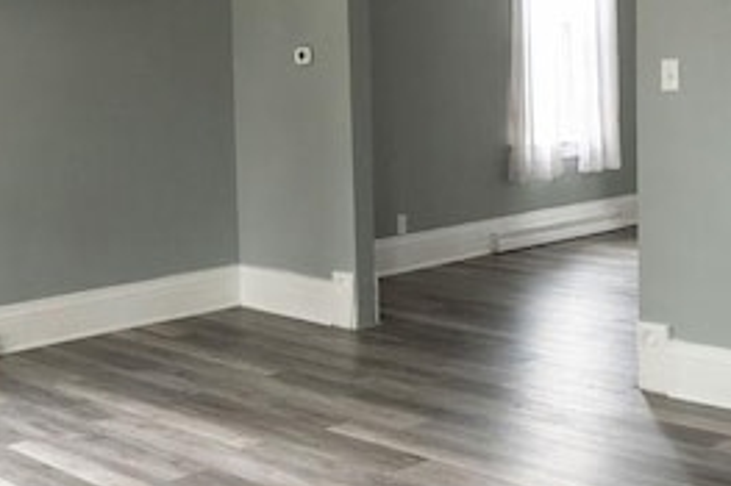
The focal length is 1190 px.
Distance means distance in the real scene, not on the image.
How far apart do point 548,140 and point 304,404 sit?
13.5 feet

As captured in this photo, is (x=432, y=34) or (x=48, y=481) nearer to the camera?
(x=48, y=481)

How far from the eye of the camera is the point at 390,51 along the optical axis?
24.3 ft

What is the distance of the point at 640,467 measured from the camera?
13.5 feet

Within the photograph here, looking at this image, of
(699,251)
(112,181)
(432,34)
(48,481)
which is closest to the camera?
(48,481)

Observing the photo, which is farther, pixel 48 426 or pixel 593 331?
pixel 593 331

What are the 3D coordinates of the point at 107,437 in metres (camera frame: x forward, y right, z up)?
(4.48, -0.97, -0.73)

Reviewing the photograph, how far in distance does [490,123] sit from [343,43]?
2358 mm

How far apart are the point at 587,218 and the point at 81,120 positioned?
14.4 feet

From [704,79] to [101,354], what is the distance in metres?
3.00

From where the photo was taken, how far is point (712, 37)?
466 cm

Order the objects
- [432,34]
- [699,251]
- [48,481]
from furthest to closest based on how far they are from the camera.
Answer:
[432,34], [699,251], [48,481]

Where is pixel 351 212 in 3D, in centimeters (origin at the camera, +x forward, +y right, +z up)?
(605, -7, 16)

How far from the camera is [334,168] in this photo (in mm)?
6102

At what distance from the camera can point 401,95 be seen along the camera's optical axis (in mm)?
7490

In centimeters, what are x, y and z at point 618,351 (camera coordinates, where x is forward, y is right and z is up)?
(563, 116, -49)

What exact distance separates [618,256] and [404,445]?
3974 millimetres

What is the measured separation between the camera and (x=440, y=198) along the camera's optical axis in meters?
7.80

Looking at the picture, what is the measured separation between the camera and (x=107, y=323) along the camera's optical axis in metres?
6.06

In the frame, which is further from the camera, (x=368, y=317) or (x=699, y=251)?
(x=368, y=317)

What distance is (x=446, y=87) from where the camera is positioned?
7.78 metres

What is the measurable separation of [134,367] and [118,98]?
1.43 metres

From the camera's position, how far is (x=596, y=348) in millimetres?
5689
